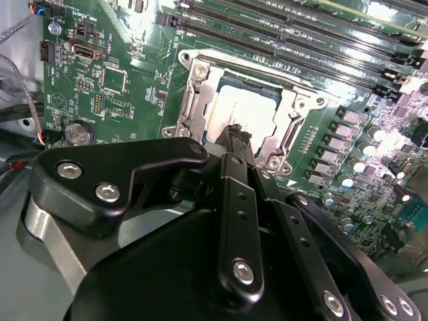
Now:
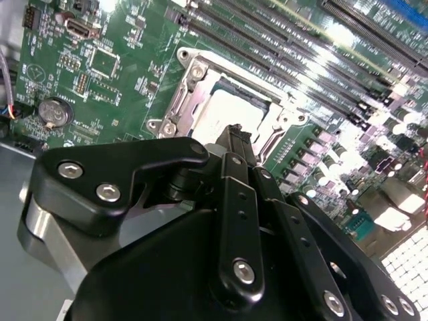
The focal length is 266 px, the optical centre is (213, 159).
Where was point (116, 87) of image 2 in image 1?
[128, 101]
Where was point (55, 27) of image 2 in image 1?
[67, 55]
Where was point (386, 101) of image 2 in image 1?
[417, 63]
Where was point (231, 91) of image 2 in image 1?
[237, 85]
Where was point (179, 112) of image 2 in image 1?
[190, 115]
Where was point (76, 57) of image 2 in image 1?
[89, 79]
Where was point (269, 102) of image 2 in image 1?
[281, 89]
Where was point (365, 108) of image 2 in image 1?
[393, 76]
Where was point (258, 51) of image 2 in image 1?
[259, 38]
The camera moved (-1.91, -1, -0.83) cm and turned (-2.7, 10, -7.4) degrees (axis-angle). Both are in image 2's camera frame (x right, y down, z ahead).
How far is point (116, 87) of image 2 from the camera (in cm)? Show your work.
Match in image 1: (128, 101)
Lens distortion: small
Corrected for the turn = (128, 101) rotated by (2.7, -10, 7.4) degrees = (82, 68)
Parallax in x = 82 - 116 = -34 px
Pixels from centre = 82 - 213 = -131 px
Depth = (focal length * move right - pixels from centre * move ahead) / parallax = (266 * (-1.91) - (-131) * (-0.83)) / (-34) = (-508.06 - 108.73) / (-34) = -616.79 / (-34) = 18.1 cm
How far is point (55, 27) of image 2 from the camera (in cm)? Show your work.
Match in image 1: (67, 55)
Lens distortion: small
Corrected for the turn = (67, 55) rotated by (2.7, -10, 7.4) degrees = (14, 3)
Parallax in x = 14 - 55 = -41 px
Pixels from centre = 14 - 213 = -199 px
Depth = (focal length * move right - pixels from centre * move ahead) / parallax = (266 * (-1.91) - (-199) * (-0.83)) / (-41) = (-508.06 - 165.17) / (-41) = -673.23 / (-41) = 16.4 cm
